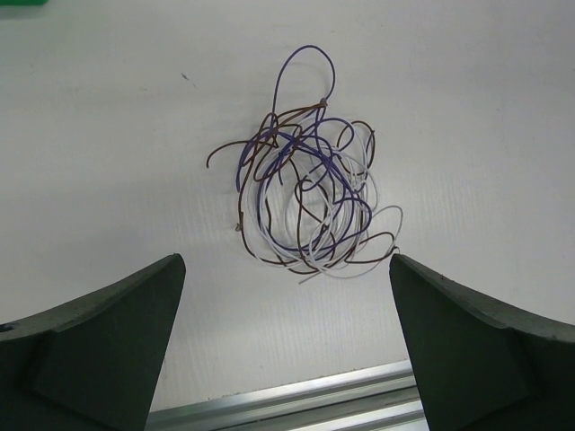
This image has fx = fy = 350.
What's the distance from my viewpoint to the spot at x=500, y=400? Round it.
3 in.

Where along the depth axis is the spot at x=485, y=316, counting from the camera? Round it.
3 in.

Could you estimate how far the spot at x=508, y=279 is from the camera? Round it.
13 in.

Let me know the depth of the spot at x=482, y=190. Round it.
13 in.

